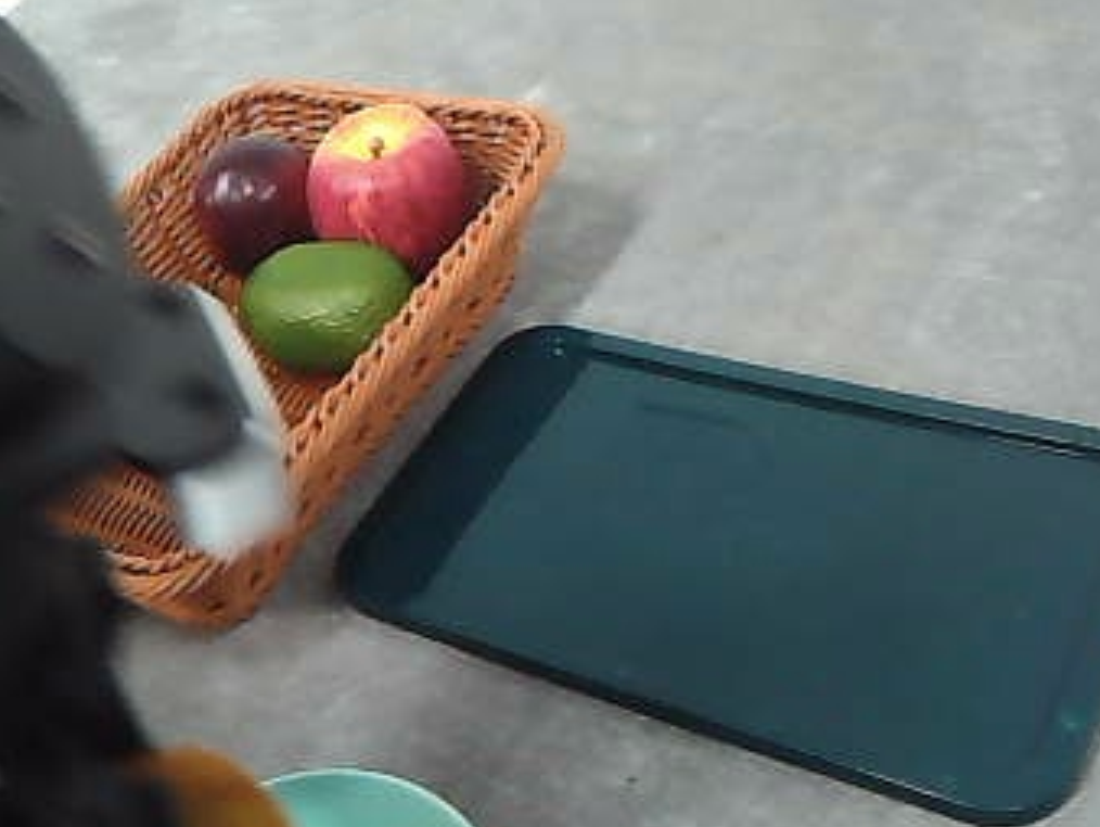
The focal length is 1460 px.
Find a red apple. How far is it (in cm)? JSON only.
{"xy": [392, 183], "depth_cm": 60.7}
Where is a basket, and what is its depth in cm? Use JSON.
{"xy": [340, 418], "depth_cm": 54.0}
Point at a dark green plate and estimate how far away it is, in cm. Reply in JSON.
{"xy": [890, 590], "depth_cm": 49.3}
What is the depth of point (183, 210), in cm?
68.6
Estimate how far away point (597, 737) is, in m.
0.489
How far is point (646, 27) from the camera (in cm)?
77.3
